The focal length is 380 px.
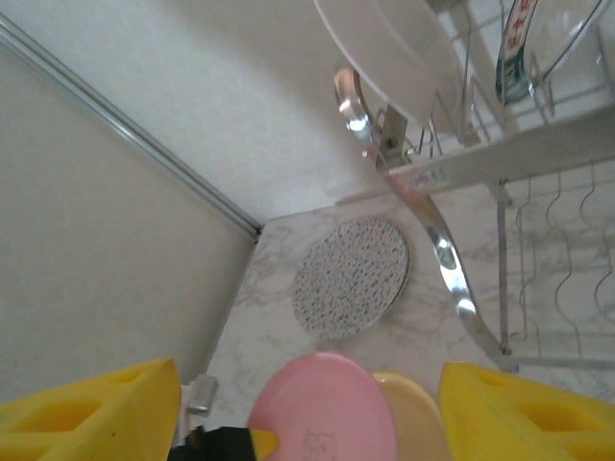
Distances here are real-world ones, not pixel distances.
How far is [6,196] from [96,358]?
1.144 ft

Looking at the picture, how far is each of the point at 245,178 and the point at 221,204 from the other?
0.471 ft

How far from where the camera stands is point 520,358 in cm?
45.3

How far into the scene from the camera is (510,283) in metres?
0.529

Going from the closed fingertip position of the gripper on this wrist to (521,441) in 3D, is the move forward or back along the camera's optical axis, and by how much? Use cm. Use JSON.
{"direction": "back", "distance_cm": 3.4}

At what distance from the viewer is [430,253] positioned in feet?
2.115

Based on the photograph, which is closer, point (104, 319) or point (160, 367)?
point (160, 367)

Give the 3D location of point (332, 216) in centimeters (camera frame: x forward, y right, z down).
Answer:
(86.8, 5.9, -3.9)

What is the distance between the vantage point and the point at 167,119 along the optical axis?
2.620ft

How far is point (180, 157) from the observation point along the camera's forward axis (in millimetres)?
912

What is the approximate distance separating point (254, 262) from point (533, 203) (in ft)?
2.085

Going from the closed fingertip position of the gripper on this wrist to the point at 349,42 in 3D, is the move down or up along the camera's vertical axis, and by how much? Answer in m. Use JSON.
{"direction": "up", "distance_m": 0.157}

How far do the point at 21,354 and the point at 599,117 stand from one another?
84.8 centimetres

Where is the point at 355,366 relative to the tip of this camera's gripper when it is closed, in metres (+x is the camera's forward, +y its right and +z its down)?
(0.317, 0.051, 0.108)

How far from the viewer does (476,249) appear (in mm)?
593

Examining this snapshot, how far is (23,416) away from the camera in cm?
6.5

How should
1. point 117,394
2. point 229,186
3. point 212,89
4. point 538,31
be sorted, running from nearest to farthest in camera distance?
point 117,394
point 538,31
point 212,89
point 229,186

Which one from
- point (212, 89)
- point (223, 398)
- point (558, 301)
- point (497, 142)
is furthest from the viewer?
point (223, 398)

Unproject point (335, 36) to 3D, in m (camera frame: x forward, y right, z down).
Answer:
(0.237, 0.018, -0.124)

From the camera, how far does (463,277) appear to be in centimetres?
36.9

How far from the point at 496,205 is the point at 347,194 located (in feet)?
1.035

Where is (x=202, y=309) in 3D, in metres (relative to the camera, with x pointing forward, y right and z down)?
(0.948, -0.263, 0.191)

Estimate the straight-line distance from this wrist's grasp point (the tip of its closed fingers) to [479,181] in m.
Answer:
0.191

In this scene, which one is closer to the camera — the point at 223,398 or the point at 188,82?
the point at 188,82

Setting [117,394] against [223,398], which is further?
[223,398]

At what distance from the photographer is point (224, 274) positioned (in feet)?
3.326

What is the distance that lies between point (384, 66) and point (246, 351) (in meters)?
0.681
